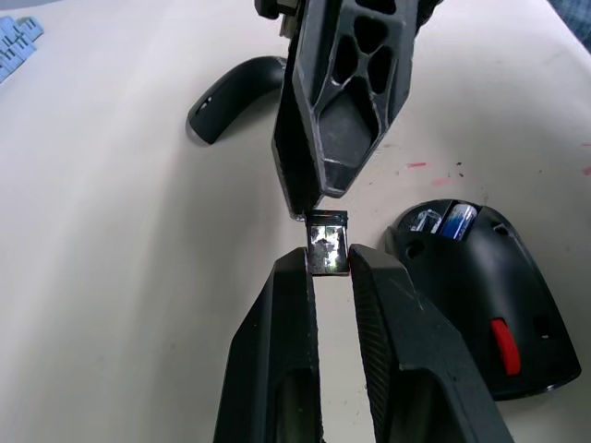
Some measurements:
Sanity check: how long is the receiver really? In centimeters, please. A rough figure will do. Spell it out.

two centimetres

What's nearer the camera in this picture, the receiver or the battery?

the receiver

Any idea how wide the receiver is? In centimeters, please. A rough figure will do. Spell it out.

one centimetre

